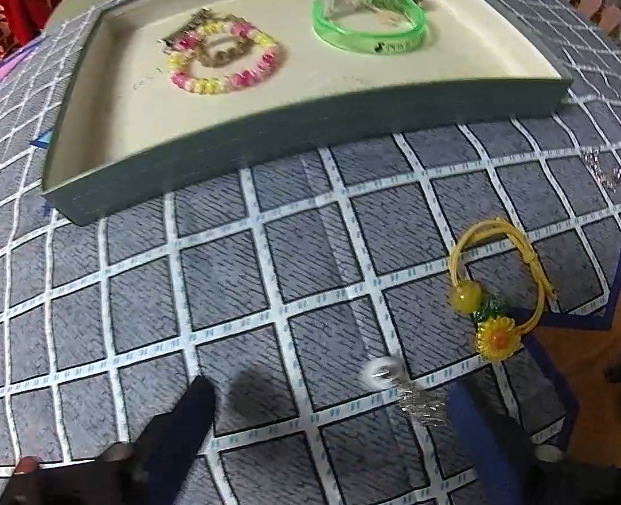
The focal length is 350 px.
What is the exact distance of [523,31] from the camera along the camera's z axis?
17.0 cm

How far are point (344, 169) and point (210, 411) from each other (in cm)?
11.6

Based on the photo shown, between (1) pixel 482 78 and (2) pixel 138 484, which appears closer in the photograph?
(2) pixel 138 484

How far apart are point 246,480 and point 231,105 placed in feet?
0.588

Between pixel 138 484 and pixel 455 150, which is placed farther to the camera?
pixel 455 150

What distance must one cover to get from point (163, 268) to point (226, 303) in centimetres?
3.5

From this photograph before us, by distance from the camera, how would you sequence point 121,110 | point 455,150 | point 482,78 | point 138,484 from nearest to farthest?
point 138,484 < point 482,78 < point 455,150 < point 121,110

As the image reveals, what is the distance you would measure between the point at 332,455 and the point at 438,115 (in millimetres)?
162

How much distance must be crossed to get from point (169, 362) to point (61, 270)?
84 millimetres

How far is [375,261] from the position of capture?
0.466 feet

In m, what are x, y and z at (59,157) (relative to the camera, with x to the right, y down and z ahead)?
(-0.131, -0.052, 0.146)

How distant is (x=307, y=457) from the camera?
0.112m

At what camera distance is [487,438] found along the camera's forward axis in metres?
0.076

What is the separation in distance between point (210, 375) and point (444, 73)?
0.681 feet

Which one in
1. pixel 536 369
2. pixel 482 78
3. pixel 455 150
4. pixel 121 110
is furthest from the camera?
pixel 121 110

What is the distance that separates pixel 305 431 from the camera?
0.116 meters

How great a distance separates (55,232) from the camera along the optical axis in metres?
0.159

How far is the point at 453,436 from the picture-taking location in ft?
0.367

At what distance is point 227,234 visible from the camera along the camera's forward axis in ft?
0.496

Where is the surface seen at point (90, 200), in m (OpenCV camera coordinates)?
(-0.105, -0.027, 0.145)

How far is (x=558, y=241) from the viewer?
14.2 centimetres

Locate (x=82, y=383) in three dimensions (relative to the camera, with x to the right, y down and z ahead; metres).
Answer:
(-0.104, 0.055, 0.127)

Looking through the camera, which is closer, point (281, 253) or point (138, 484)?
point (138, 484)
